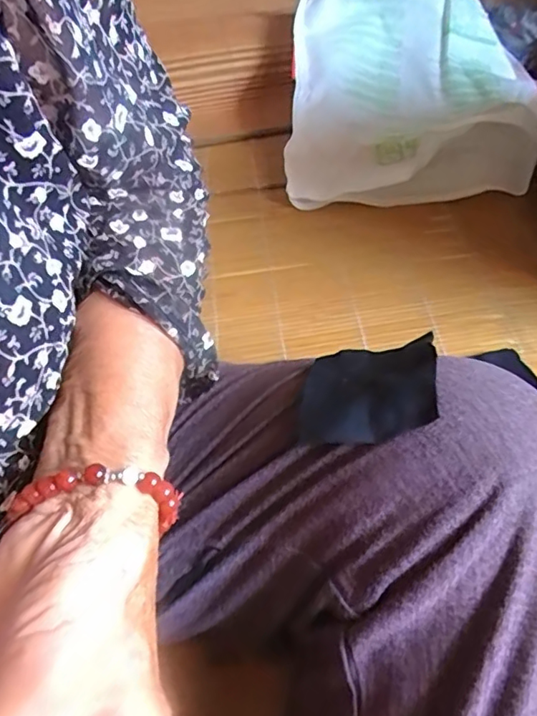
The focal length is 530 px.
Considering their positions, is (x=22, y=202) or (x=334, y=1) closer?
(x=22, y=202)

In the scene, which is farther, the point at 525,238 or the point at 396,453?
the point at 525,238

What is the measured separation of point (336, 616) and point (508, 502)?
0.271 feet

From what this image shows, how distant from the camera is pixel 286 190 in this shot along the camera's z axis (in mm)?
588

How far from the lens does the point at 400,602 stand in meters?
0.199

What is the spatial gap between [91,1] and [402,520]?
0.784 ft

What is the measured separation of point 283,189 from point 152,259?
1.272ft

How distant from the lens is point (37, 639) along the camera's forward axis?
6.48 inches

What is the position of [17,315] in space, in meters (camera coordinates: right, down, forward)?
(-0.095, -0.016, 0.206)

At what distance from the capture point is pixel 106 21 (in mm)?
220

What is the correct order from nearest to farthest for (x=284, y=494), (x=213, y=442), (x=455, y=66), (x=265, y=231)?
(x=284, y=494)
(x=213, y=442)
(x=265, y=231)
(x=455, y=66)

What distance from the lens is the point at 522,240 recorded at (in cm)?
51.9

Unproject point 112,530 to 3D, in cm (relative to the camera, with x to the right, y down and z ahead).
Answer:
(-5.3, 6.0, 18.7)

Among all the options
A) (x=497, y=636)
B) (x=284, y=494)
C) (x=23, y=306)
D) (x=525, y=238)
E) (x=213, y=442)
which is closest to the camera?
(x=497, y=636)

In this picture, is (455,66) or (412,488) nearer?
(412,488)

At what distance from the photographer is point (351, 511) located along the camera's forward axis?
0.218 metres

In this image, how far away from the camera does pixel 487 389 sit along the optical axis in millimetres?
221

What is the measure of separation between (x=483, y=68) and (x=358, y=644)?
73.5 cm

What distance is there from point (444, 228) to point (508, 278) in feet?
0.311

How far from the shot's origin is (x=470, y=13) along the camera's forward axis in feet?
2.243

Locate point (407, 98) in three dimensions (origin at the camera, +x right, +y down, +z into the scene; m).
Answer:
(0.182, -0.341, 0.684)

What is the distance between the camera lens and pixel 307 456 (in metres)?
0.240

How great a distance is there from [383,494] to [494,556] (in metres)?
0.045
